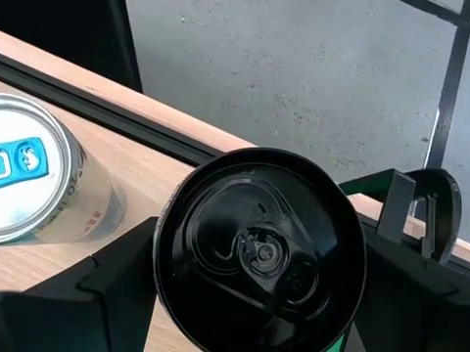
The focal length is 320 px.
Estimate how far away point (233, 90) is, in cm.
120.9
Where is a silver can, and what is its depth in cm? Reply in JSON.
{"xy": [5, 182], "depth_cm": 10.5}
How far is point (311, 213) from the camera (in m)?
0.091
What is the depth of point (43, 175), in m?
0.108
